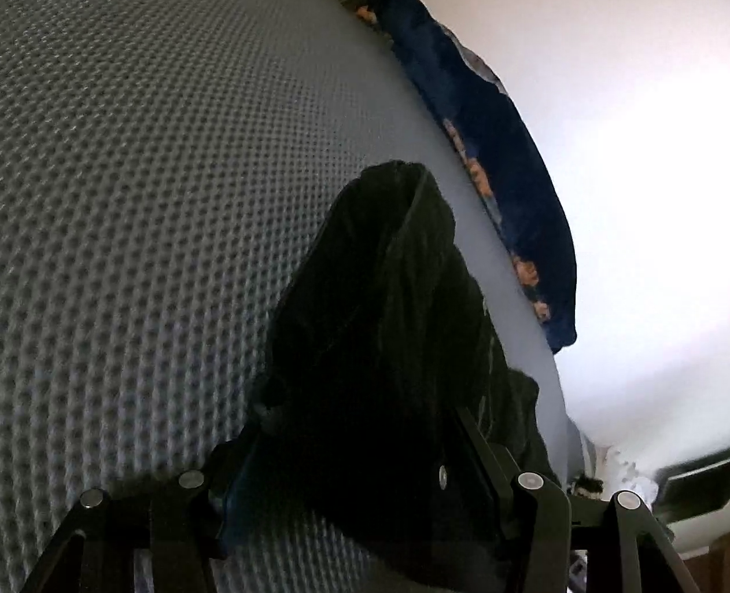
### At what distance from the camera does the spot at [529, 271] appear?
A) 52.5cm
B) 91.7cm
A)

### Tell me the distance from the viewpoint to the spot at [290, 36].
A) 48.3cm
B) 21.6cm
C) 32.3cm
B)

### Need depth of the spot at [452, 205] from the camera.
A) 37.4cm
B) 81.2cm
A)

### I need to know which is nearer the camera, the spot at [608, 106] or the spot at [257, 84].
A) the spot at [608, 106]
B) the spot at [257, 84]
B)

### Along the viewing direction, how far away is the spot at [183, 331]?
A) 23.1cm
B) 5.5cm
C) 11.3cm
D) 47.4cm
C)

### Estimate the camera's range to the spot at [95, 309].
A) 13.1cm
B) 8.9cm
B)

